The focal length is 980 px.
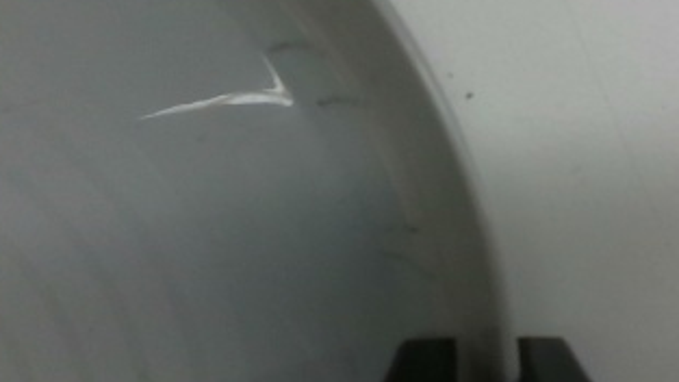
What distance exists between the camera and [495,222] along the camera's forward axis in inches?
4.97

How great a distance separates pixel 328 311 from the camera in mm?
129

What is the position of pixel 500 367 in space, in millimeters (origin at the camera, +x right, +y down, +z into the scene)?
(21, 23, 127)

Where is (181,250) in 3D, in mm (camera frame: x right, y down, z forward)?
(-20, 8, 131)

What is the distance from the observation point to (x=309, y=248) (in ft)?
0.420

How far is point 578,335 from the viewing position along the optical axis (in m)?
0.127

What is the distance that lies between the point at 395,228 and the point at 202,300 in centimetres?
2.7

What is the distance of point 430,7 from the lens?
0.124 m

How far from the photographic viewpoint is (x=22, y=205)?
133mm

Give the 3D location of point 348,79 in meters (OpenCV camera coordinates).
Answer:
(0.001, -0.014, 0.125)

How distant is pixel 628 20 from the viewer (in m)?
0.123

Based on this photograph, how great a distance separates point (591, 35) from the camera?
0.404ft

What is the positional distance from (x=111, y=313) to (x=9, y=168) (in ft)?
0.075

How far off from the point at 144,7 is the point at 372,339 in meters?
0.051

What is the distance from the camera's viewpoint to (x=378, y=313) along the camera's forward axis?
12.8cm

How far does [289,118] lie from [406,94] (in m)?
0.015

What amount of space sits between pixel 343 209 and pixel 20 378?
48 millimetres

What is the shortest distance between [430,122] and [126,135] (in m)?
0.039
